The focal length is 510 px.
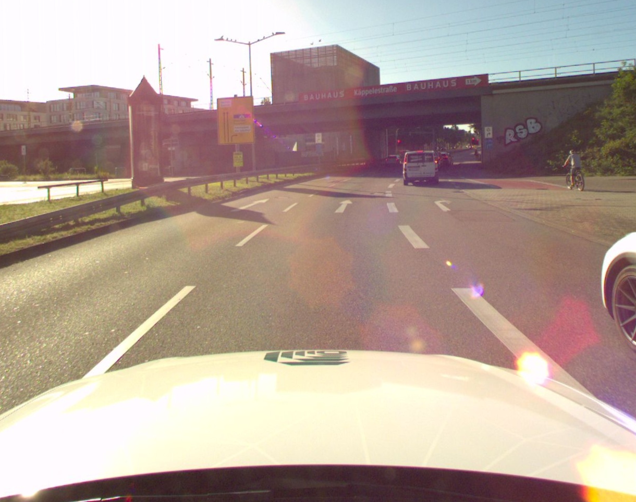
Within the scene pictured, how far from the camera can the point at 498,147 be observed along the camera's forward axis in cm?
4106

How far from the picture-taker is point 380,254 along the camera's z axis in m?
8.66

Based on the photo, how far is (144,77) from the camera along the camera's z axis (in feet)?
75.7

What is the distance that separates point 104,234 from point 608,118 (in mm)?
32930

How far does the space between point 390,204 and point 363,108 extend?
32.2 meters

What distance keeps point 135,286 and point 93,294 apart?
0.53 metres

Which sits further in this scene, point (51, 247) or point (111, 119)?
point (111, 119)

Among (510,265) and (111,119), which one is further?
(111,119)

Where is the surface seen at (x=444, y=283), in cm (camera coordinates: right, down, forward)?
(157, 37, 661)

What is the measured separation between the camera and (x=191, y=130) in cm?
5828

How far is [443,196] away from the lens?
21.4m

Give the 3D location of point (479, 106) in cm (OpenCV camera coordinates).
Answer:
(1388, -1236, 4287)

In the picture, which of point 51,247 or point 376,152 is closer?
point 51,247

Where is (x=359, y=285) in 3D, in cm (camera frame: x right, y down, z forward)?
(50, 40, 655)

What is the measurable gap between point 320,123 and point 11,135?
50.9m

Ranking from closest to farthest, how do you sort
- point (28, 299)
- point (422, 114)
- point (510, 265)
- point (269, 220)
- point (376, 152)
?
point (28, 299) → point (510, 265) → point (269, 220) → point (422, 114) → point (376, 152)

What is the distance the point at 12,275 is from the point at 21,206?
10695mm

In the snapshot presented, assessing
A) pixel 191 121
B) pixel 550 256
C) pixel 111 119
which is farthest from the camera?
pixel 111 119

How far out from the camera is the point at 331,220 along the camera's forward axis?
1355 centimetres

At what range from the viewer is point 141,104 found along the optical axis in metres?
22.6

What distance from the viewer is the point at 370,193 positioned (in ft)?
79.5

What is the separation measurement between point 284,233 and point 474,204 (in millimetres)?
8590

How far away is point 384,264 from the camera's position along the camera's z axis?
25.9 feet
